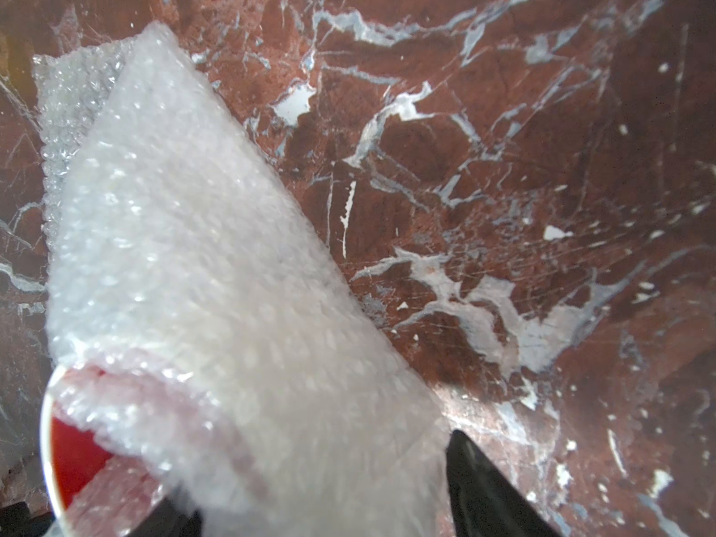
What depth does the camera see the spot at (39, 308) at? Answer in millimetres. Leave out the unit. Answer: 212
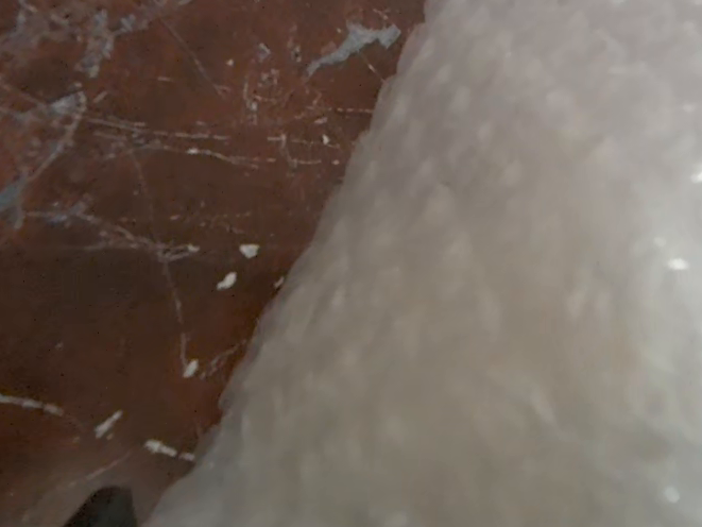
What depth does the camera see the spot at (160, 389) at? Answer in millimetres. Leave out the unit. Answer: 123
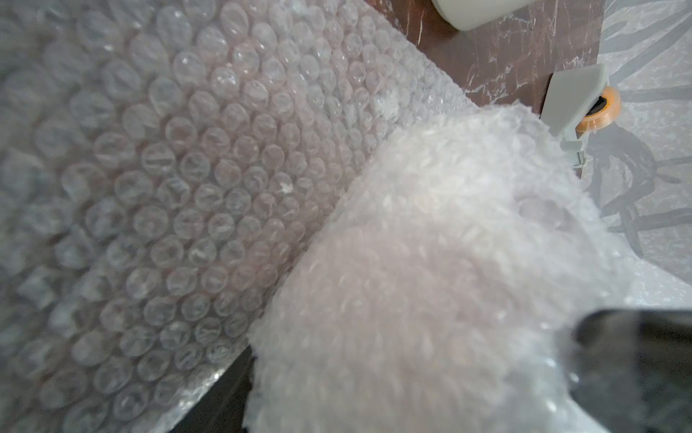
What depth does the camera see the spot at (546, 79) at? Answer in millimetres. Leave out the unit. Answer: 302
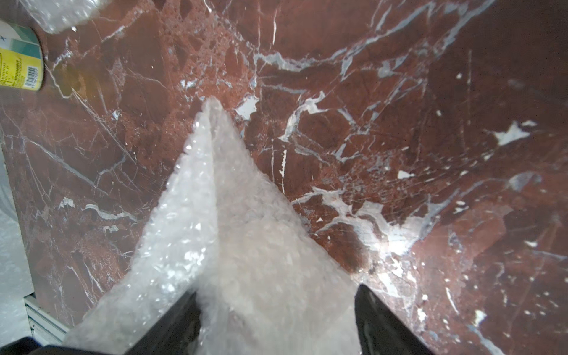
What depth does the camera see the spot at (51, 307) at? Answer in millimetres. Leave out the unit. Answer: 396
